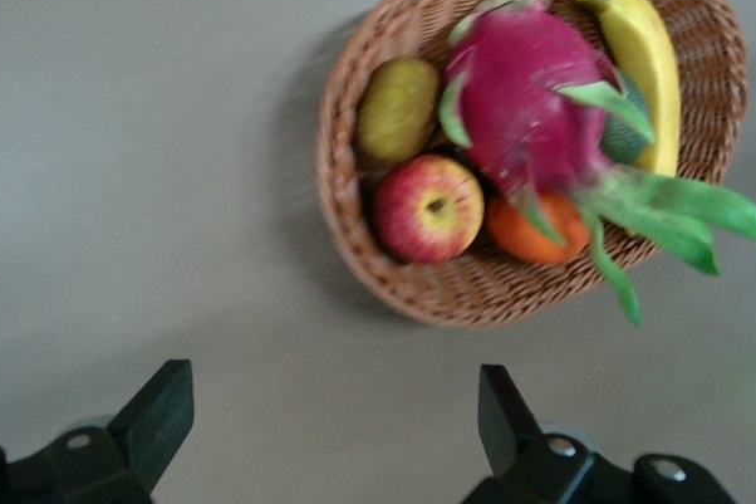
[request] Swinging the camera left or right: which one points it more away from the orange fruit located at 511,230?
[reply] left
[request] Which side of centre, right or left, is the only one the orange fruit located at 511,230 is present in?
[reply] right
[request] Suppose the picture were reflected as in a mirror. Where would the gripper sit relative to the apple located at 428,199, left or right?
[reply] right
